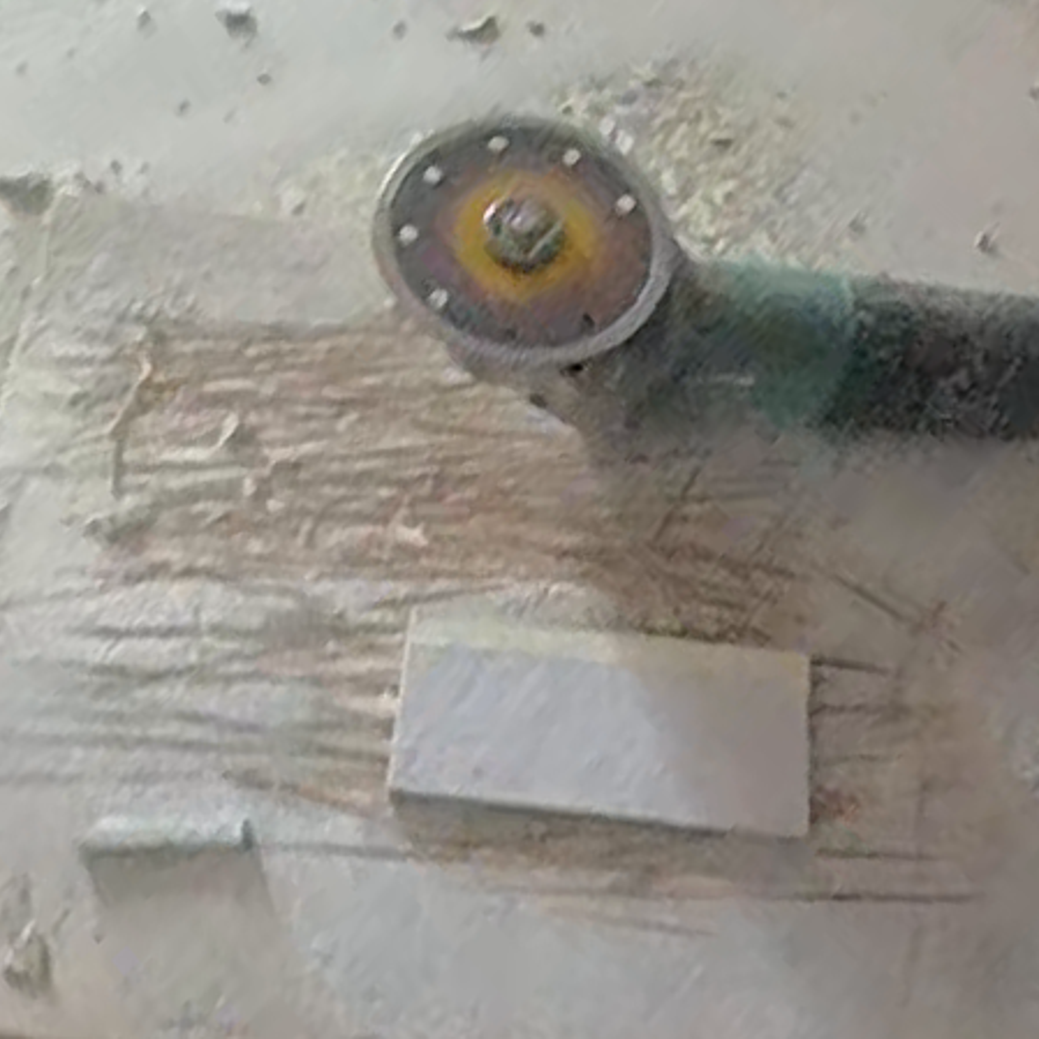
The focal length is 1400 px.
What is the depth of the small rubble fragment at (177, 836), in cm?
48.3
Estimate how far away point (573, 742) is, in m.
0.502
